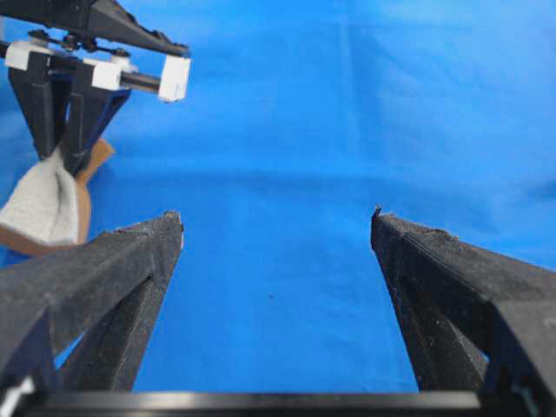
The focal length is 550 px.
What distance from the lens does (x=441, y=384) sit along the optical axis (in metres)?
0.121

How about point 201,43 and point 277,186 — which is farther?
point 201,43

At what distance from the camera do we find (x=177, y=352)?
13.63 inches

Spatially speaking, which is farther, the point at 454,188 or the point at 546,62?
the point at 546,62

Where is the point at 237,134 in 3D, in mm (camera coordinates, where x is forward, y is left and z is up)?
(448, 25, 57)

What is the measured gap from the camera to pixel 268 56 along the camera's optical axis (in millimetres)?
500

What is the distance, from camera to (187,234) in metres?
0.395

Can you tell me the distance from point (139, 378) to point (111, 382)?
0.228 meters

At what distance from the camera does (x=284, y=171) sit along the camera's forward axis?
1.401ft

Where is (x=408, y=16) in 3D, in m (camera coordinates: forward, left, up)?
(0.540, -0.137, 0.185)

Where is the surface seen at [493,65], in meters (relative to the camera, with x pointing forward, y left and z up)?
(0.502, -0.205, 0.127)

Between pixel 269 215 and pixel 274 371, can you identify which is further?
pixel 269 215

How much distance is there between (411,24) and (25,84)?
1.184 feet

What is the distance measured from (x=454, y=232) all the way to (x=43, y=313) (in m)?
0.352

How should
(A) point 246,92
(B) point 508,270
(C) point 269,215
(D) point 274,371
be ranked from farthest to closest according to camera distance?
1. (A) point 246,92
2. (C) point 269,215
3. (D) point 274,371
4. (B) point 508,270

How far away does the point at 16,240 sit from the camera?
1.154 ft

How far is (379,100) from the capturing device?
473 millimetres

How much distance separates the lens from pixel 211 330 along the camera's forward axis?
355 mm

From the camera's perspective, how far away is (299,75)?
1.597 ft

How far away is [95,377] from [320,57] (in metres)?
0.423

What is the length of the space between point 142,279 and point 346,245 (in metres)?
0.270

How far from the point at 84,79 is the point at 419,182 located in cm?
25.1

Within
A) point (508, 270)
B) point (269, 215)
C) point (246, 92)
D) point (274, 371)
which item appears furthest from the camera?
point (246, 92)
